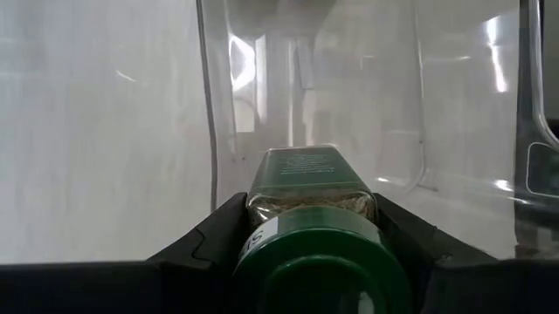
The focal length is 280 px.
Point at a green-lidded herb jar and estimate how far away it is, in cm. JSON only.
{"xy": [319, 266], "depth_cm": 6.4}
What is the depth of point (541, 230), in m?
0.236
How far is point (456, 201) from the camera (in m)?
0.235
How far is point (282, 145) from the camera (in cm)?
21.2
